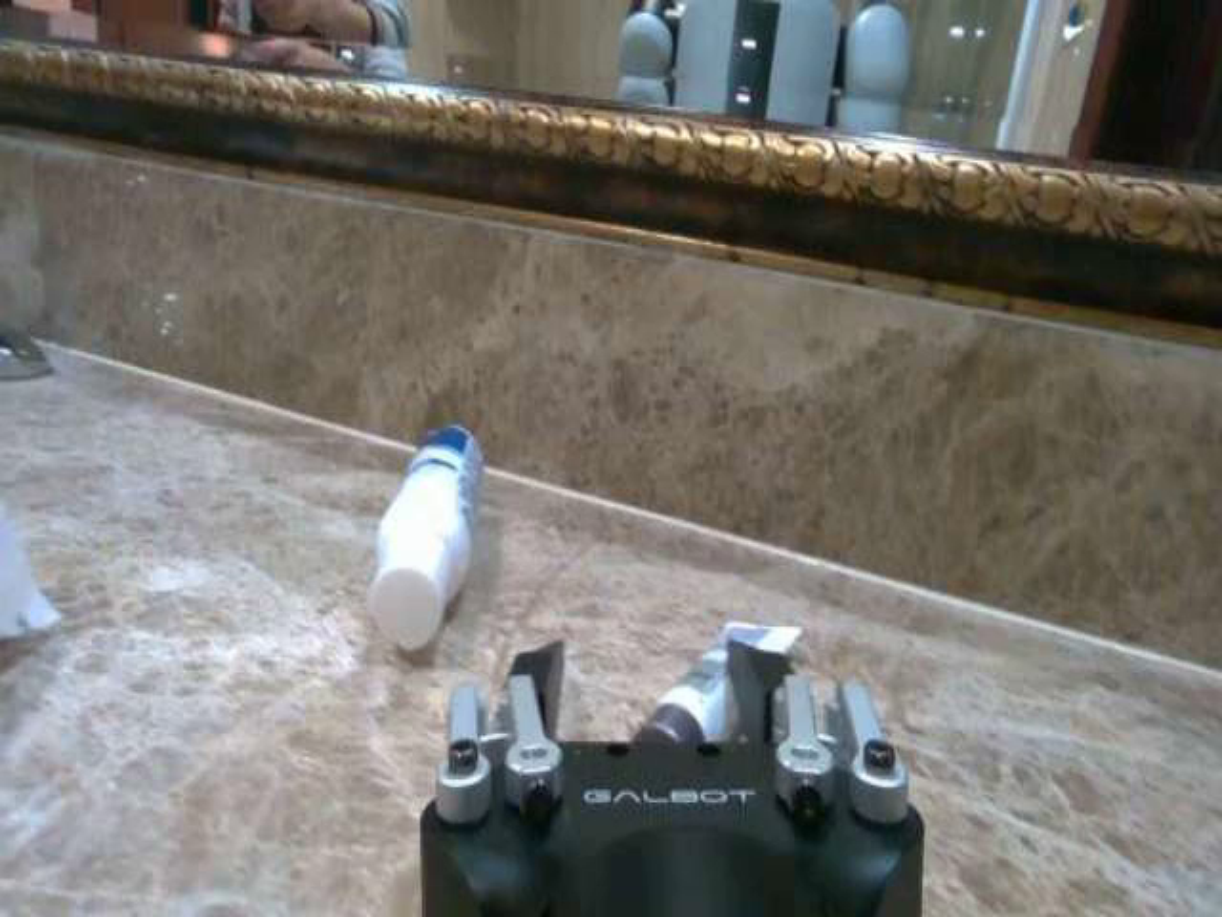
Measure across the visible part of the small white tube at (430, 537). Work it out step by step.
Actual size ≈ 3.7 cm
Edges: (378, 530), (470, 543)
Apparent size = √((470 - 378)² + (543 - 530)²) = 93 px
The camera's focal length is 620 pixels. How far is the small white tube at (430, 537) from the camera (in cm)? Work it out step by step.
Depth = focal length · actual size / apparent size = 620 · 3.7 / 93 = 24.7 cm
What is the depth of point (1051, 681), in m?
0.295
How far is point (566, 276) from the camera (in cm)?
38.6
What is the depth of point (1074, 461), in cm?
32.5
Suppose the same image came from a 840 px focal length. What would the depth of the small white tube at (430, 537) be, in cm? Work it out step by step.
Depth = focal length · actual size / apparent size = 840 · 3.7 / 93 = 33.4 cm
